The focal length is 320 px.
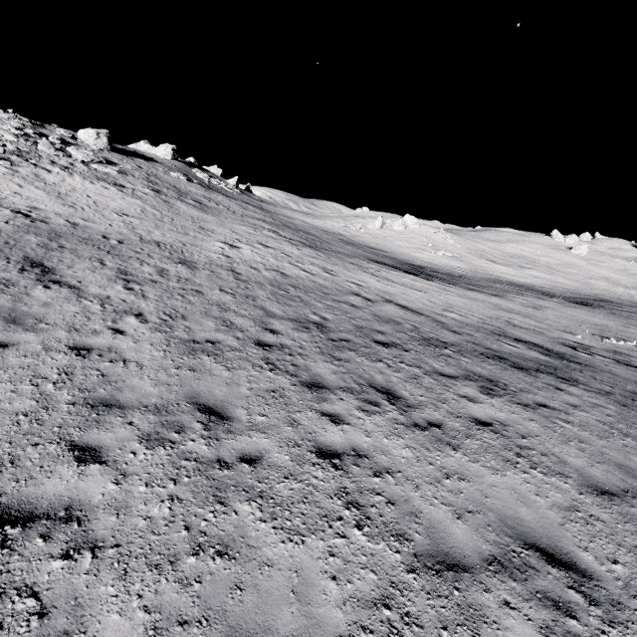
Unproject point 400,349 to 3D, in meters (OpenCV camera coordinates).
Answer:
(2.73, 1.04, 10.60)

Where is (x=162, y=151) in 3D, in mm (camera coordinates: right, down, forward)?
(-25859, -27677, 52875)

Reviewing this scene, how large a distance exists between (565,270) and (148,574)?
75.9 meters

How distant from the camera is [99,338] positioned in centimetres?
749

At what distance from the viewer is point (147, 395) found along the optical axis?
6027 millimetres

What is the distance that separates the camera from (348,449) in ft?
18.8

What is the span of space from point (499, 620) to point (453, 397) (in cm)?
507

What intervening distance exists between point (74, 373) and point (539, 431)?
10.2 metres

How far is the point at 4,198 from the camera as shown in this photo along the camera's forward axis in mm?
17234

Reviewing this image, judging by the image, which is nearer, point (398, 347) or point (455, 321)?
point (398, 347)

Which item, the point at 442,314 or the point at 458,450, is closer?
the point at 458,450

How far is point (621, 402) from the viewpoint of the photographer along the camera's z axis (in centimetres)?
1021

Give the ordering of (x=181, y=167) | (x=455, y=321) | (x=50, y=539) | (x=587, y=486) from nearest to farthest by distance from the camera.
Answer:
(x=50, y=539)
(x=587, y=486)
(x=455, y=321)
(x=181, y=167)

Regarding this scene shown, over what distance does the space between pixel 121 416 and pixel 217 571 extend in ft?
10.2

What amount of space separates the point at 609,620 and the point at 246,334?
27.7 feet

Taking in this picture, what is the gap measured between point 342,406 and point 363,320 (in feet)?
19.8

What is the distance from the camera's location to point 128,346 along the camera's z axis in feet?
24.4

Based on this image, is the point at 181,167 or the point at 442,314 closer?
the point at 442,314

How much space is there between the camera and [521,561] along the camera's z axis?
14.3 feet

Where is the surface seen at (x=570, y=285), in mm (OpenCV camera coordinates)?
(39486, -5218, 49844)

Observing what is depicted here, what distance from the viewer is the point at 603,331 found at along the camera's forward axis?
824 inches

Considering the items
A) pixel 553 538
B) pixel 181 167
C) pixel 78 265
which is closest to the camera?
pixel 553 538

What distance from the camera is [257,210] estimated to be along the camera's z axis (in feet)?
143
